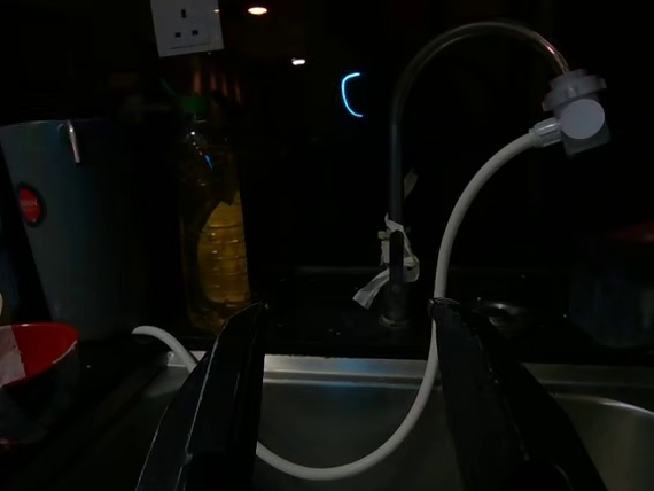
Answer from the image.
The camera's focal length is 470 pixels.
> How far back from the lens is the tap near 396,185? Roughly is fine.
Approx. 48 cm.
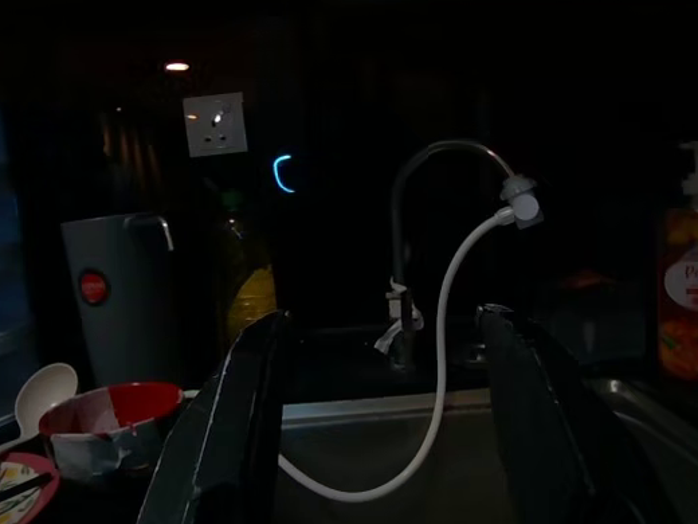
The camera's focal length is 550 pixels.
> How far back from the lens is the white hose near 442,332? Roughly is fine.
Approx. 68 cm.
